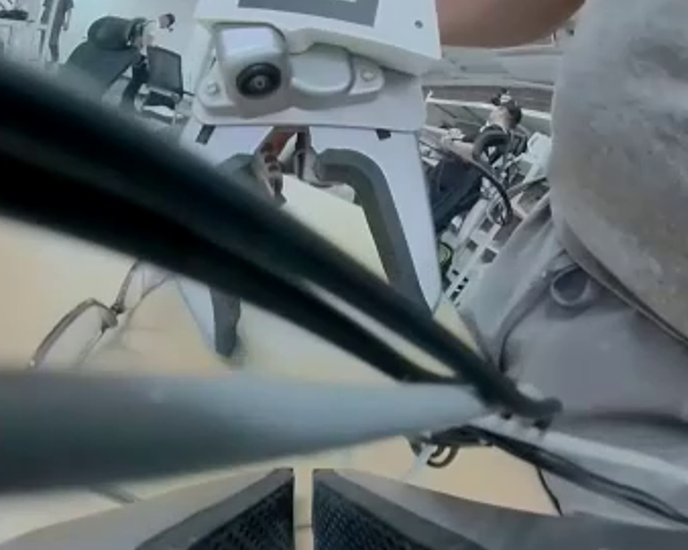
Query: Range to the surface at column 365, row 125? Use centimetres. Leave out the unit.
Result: 12.8
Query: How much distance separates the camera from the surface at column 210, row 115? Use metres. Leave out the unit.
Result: 0.118
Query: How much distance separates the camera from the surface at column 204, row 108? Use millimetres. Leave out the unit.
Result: 117
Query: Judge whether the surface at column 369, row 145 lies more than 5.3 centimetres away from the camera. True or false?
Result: True.
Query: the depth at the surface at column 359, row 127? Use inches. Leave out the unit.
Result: 5.1
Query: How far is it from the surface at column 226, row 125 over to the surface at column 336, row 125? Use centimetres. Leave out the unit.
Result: 4.6
